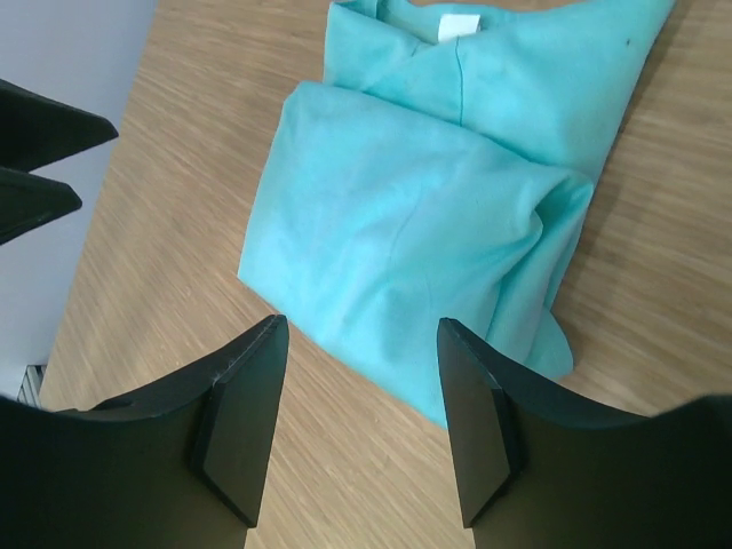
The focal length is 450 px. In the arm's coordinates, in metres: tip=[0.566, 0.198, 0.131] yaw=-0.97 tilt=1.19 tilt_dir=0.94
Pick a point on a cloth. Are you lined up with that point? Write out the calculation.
Cloth: pixel (430, 176)
Spot straight below the gripper: (499, 340)
Gap right in the image ≈ -0.012 m
Gap up in the image ≈ 0.080 m
Image right, in the arm's axes = (cos(yaw), sin(yaw)) = (cos(-0.97), sin(-0.97)) = (0.565, -0.825)
Image up, in the arm's axes = (-sin(yaw), cos(yaw)) = (0.825, 0.565)
Move = gap right * image right + gap up * image up = -0.012 * (0.565, -0.825) + 0.080 * (0.825, 0.565) = (0.059, 0.055) m
Target = tip + move = (0.566, 0.198) + (0.059, 0.055) = (0.625, 0.253) m
Distance to move = sqrt(0.059^2 + 0.055^2) = 0.081 m
Lined up (within 0.02 m)? 0.081 >= 0.02, so no
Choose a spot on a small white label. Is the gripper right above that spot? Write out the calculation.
Small white label: pixel (455, 25)
Spot straight below the gripper: (499, 340)
Gap right in the image ≈ -0.006 m
Gap up in the image ≈ 0.177 m
Image right, in the arm's axes = (cos(yaw), sin(yaw)) = (cos(-0.97), sin(-0.97)) = (0.565, -0.825)
Image up, in the arm's axes = (-sin(yaw), cos(yaw)) = (0.825, 0.565)
Move = gap right * image right + gap up * image up = -0.006 * (0.565, -0.825) + 0.177 * (0.825, 0.565) = (0.143, 0.105) m
Target = tip + move = (0.566, 0.198) + (0.143, 0.105) = (0.709, 0.303) m
Distance to move = sqrt(0.143^2 + 0.105^2) = 0.177 m
Lined up (within 0.02 m)? 0.177 >= 0.02, so no
